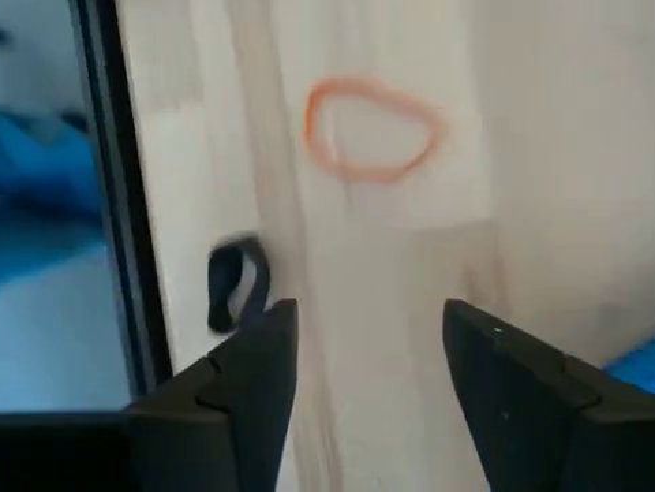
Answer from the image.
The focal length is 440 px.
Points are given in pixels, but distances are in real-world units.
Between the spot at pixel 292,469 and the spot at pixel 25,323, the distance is 115 cm.
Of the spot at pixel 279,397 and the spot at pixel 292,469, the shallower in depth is the spot at pixel 279,397.
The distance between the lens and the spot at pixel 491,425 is 8 cm.
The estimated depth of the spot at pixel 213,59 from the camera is 24 cm.
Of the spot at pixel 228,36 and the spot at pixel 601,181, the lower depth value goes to the spot at pixel 601,181.
